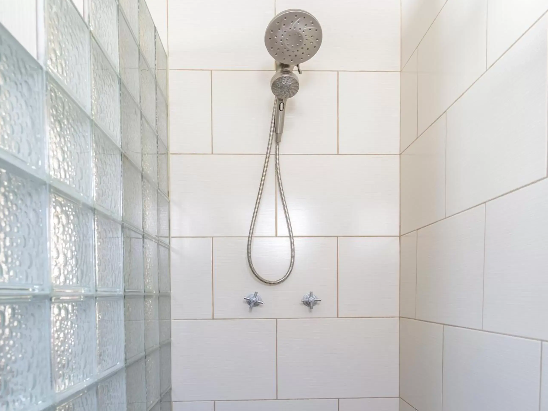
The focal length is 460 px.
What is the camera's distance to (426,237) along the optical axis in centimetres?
134

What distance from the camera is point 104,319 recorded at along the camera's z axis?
899mm

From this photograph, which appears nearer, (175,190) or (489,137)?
(489,137)

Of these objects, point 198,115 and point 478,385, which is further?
point 198,115

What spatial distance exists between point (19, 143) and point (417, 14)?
1286 millimetres

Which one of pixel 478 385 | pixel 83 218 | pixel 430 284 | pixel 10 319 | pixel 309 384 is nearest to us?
pixel 10 319

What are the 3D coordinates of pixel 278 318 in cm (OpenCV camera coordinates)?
(2, 39, 159)

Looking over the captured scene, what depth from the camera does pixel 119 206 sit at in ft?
3.31

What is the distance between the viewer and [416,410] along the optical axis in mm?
1392

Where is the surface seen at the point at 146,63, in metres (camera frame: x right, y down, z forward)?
(-0.37, -0.41, 1.32)

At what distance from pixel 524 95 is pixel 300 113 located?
35.7 inches

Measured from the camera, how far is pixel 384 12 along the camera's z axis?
5.41 ft

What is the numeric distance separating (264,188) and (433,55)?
27.1 inches

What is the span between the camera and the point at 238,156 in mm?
1614

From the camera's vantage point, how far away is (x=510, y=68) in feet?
2.80

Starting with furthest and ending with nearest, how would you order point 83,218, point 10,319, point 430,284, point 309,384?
point 309,384 > point 430,284 > point 83,218 > point 10,319

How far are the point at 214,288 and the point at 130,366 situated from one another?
55cm

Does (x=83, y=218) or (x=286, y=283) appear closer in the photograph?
(x=83, y=218)

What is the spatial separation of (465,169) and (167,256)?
0.99 metres

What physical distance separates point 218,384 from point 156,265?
1.64 feet

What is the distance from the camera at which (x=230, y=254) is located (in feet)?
5.24

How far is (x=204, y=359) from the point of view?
1.57 m

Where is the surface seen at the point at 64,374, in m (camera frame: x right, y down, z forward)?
(-0.32, 0.26, 0.71)
